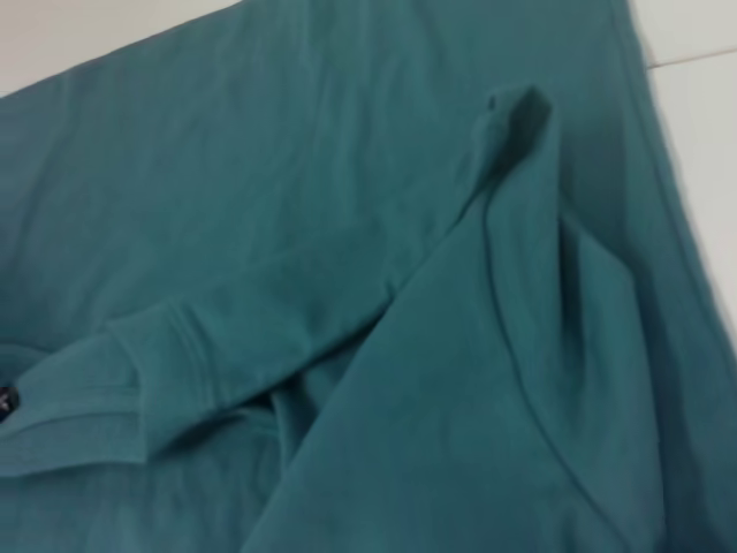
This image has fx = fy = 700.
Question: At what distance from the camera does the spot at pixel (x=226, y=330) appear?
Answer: 11.2 inches.

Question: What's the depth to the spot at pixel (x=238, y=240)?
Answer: 12.9 inches.

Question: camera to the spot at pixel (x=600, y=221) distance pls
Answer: 10.1 inches.

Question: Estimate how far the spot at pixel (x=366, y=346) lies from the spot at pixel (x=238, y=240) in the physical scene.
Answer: 4.2 inches.

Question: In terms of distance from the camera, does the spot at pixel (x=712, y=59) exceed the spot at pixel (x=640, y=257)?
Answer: Yes.

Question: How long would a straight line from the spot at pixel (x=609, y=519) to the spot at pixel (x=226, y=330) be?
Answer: 6.3 inches.

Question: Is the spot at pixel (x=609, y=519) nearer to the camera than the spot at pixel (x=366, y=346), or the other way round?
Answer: The spot at pixel (x=609, y=519).

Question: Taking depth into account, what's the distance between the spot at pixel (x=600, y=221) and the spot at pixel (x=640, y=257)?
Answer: 0.9 inches.

